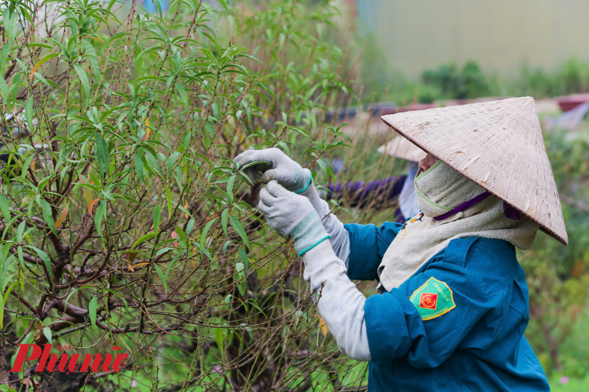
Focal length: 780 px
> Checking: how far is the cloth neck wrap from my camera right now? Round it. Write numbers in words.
One hundred fifty-one centimetres
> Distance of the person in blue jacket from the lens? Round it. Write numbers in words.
One hundred forty-four centimetres
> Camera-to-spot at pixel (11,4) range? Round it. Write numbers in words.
One hundred thirty-five centimetres
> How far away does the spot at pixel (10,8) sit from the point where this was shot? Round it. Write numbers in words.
One hundred thirty-five centimetres
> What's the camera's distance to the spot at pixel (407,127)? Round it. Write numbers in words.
One hundred fifty-one centimetres
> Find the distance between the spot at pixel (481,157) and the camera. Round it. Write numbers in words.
One hundred forty-four centimetres
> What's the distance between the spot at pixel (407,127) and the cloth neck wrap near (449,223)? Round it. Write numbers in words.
Twenty centimetres
